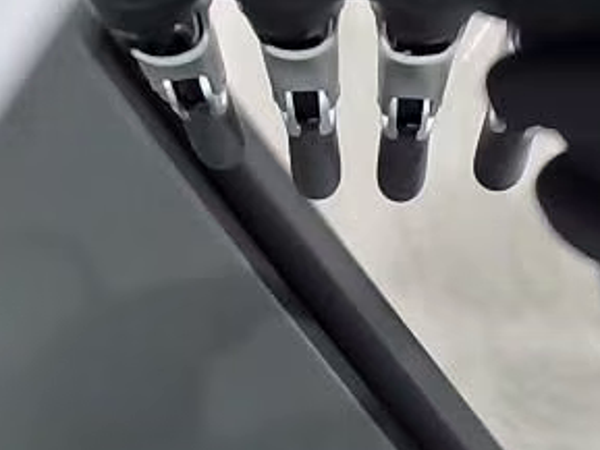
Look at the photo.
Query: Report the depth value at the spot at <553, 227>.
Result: Approximately 75 mm
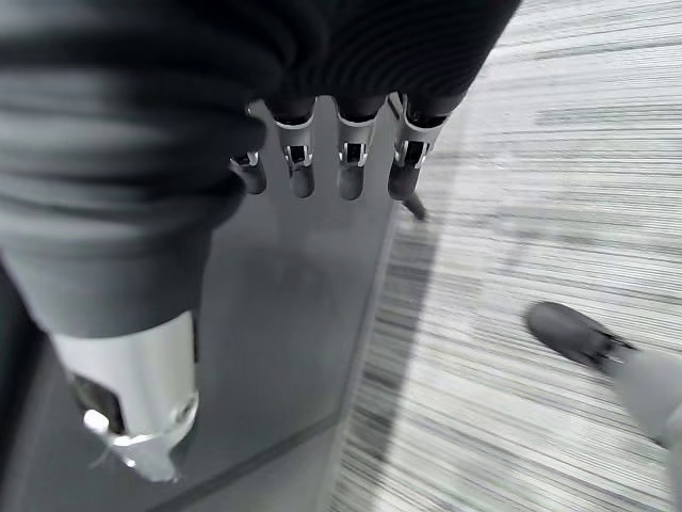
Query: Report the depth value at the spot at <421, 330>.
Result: Approximately 634 mm
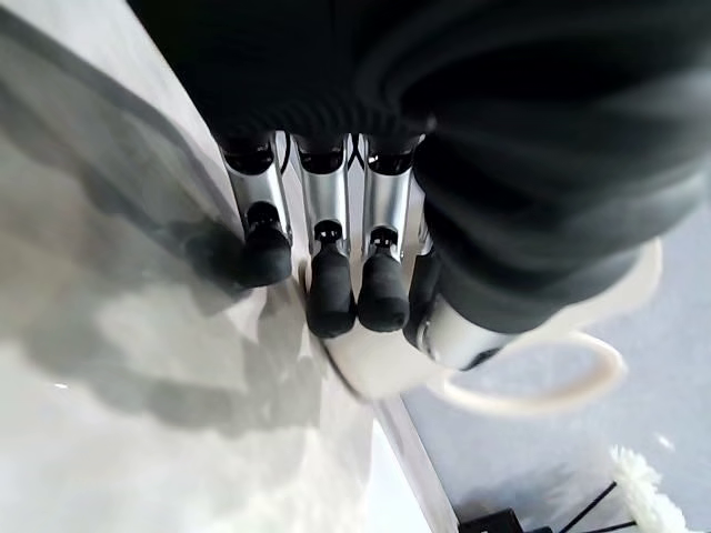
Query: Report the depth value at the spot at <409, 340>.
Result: Approximately 135 mm
